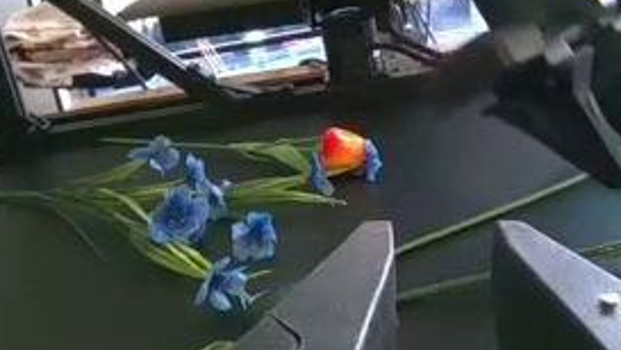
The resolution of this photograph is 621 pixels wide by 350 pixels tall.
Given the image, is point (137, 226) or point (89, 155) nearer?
point (137, 226)

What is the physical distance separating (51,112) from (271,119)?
0.901ft

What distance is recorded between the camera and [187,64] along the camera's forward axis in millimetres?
760

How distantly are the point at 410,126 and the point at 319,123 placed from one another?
3.79 inches

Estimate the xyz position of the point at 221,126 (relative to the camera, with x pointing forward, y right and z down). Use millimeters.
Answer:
(762, -89, -51)

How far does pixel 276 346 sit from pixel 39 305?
45.6 cm

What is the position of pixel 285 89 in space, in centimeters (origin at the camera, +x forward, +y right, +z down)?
(75.9, -2.4, -8.8)

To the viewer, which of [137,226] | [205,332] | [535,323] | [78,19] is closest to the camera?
[535,323]

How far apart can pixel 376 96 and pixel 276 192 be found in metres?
0.233

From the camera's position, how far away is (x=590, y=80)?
379mm

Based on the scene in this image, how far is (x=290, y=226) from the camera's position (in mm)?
525

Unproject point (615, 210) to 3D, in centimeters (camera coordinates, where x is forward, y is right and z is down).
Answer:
(46.6, 19.8, 2.3)

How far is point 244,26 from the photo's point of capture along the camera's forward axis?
3.792ft

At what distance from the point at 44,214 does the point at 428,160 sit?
12.48 inches

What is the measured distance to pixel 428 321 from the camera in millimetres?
398

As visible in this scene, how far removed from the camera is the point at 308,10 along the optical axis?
2.341 ft

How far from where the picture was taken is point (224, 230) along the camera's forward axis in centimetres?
53.6

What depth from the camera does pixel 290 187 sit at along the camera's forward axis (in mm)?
582

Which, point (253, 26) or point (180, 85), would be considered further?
point (253, 26)

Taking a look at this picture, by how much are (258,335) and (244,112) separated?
2.295ft

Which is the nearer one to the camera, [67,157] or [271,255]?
[271,255]

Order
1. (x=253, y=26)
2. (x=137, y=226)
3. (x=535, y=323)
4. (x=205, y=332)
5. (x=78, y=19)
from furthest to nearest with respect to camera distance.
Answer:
(x=253, y=26) > (x=78, y=19) > (x=137, y=226) > (x=205, y=332) > (x=535, y=323)

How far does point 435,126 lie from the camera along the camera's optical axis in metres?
0.660
